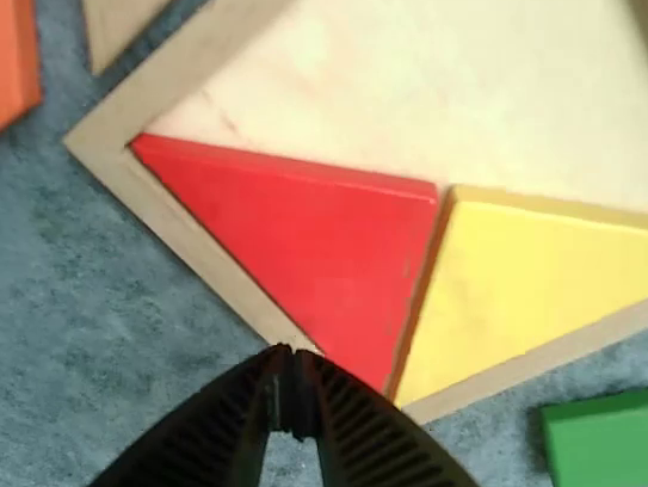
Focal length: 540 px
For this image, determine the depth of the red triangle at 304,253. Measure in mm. 130 millimetres or so.
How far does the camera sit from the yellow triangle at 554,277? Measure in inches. About 5.0 inches.
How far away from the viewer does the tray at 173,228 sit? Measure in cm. About 12.9 centimetres from the camera.
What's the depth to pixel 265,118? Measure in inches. Pixel 265,118 sits about 4.7 inches away.
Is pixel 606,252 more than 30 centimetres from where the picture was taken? No
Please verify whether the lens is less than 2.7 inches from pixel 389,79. No
